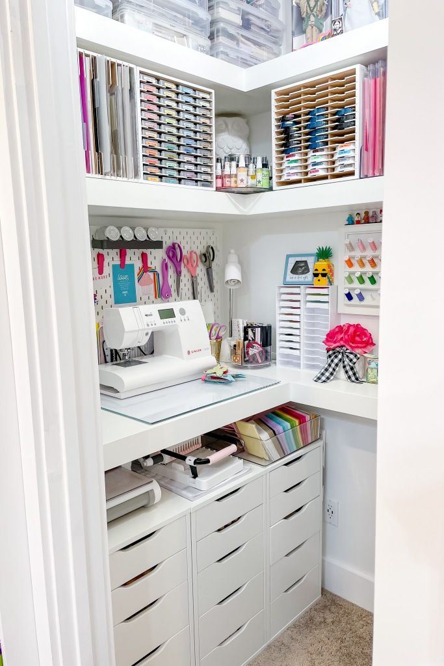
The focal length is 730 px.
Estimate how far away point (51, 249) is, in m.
1.745
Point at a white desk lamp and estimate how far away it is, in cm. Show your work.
Pixel: (232, 281)
Edges: (230, 337), (233, 250)
Apparent size = sqrt((233 - 230)^2 + (337 - 250)^2) = 87 px
True size ≈ 35.1 cm
Distance from the camera = focal length * true size / apparent size = 730 * 35.1 / 87 = 294.5 cm
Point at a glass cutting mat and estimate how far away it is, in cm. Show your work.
Pixel: (182, 399)
Edges: (102, 408), (277, 382)
Apparent size = sqrt((277 - 102)^2 + (408 - 382)^2) = 177 px
True size ≈ 58.4 cm
Distance from the camera = focal length * true size / apparent size = 730 * 58.4 / 177 = 240.9 cm
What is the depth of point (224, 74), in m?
2.543
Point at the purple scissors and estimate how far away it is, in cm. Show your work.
Pixel: (175, 262)
Edges: (173, 243), (179, 296)
Apparent size = sqrt((179 - 173)^2 + (296 - 243)^2) = 53 px
True size ≈ 20.7 cm
Distance from the camera = focal length * true size / apparent size = 730 * 20.7 / 53 = 285.1 cm
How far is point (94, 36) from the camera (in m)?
2.177
